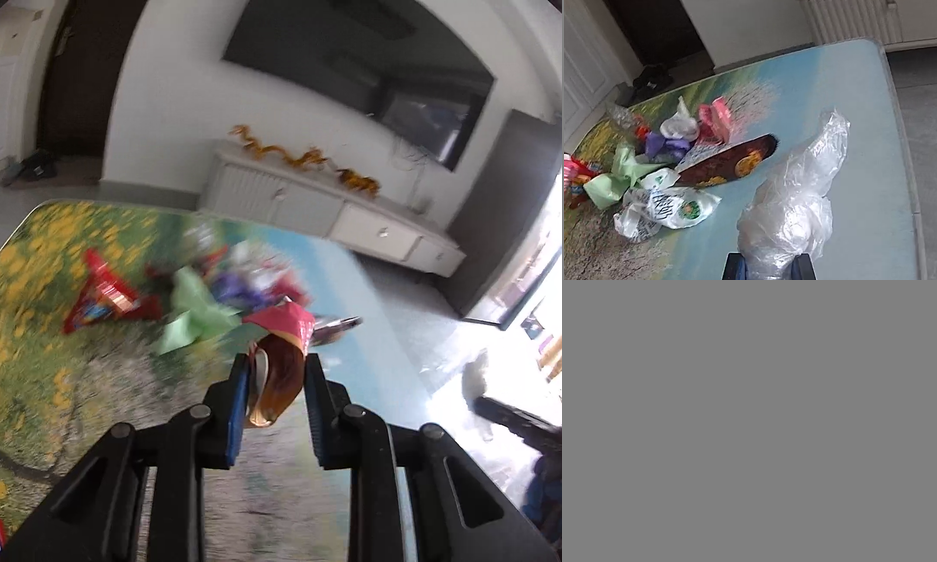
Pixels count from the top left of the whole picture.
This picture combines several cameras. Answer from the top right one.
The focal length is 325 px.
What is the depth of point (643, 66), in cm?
240.3
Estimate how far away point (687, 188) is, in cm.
28.5
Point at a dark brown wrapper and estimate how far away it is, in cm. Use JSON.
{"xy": [731, 166], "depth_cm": 29.2}
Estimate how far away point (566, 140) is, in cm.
189.7
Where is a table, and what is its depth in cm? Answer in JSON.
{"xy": [852, 90], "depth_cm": 33.3}
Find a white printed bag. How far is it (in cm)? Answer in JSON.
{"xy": [668, 210], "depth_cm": 26.5}
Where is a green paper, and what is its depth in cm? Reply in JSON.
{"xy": [615, 179], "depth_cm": 34.3}
